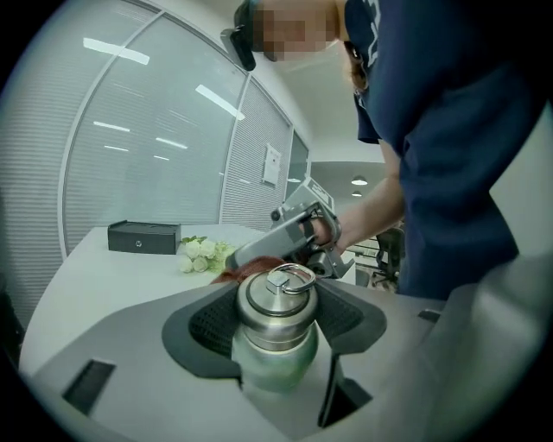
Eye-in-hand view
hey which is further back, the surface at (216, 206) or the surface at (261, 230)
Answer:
the surface at (261, 230)
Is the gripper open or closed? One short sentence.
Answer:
The gripper is partly open, with its jaws on either side of a bottle.
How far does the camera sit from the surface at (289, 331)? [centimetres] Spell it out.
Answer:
six centimetres
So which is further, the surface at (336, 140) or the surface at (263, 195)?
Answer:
the surface at (336, 140)
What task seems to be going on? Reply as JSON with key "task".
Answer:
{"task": "grasping or moving a metal-lidded bottle at a table"}
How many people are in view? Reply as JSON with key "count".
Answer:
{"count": 1}
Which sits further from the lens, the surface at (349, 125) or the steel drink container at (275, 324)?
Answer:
the surface at (349, 125)
